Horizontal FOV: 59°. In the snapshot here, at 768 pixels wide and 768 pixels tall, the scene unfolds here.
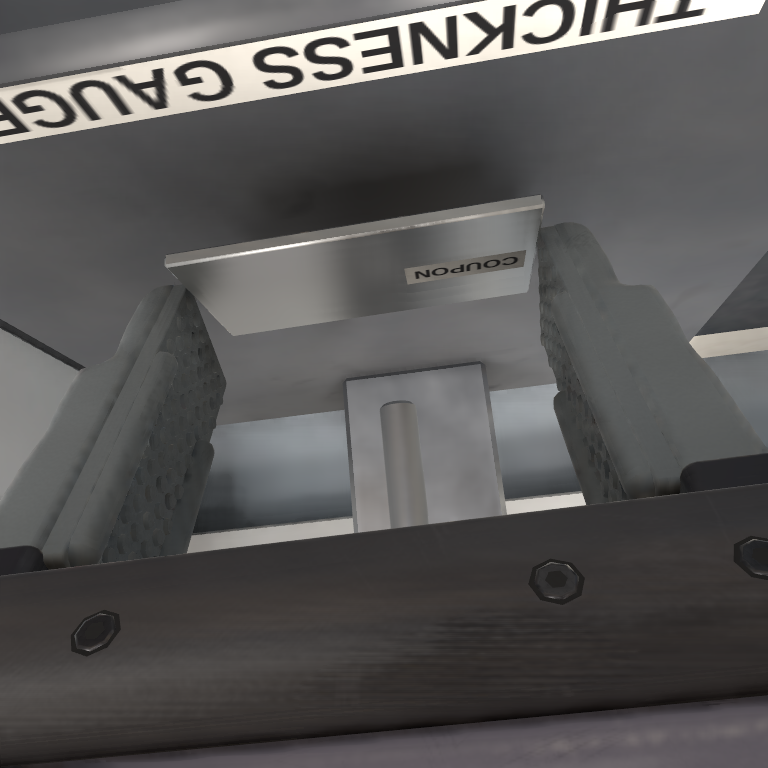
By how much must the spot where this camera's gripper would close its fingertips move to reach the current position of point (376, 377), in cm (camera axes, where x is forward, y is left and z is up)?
(13.0, 0.0, -1.4)

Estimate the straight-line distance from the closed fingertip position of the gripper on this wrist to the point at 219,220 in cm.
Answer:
4.4

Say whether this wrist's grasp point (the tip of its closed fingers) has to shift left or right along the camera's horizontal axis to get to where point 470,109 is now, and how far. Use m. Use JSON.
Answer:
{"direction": "right", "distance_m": 0.020}

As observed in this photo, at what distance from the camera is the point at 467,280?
15.5 cm

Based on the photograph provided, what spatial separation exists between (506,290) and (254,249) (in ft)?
0.20

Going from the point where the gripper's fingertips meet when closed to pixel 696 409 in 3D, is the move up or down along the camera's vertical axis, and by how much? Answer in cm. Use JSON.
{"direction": "down", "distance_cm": 2.0}

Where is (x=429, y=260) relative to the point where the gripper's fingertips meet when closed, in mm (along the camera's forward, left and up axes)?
(-9, -13, 10)

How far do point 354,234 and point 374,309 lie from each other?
36 millimetres

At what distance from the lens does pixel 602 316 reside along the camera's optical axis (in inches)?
4.33

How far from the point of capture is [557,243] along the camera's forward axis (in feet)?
0.44

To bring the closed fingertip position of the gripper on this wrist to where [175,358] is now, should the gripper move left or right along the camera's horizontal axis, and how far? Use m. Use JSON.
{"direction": "left", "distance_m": 0.036}

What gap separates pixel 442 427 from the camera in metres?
0.27

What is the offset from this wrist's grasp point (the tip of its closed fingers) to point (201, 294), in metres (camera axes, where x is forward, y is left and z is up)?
(-0.005, 0.037, 0.003)

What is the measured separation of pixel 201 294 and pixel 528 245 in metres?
0.07

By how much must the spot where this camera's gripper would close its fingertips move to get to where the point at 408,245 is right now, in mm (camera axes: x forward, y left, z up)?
(-16, -8, 11)

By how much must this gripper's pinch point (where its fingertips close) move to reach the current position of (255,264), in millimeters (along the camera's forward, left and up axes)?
(-15, 23, 8)

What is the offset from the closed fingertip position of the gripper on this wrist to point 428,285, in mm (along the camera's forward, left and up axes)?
(3, -13, 6)

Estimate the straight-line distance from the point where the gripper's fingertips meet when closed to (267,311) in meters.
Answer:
0.03

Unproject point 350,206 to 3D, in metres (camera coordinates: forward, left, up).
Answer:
(0.162, 0.008, 0.042)

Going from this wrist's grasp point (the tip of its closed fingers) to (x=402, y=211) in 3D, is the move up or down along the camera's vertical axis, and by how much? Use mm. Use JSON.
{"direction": "up", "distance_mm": 26}
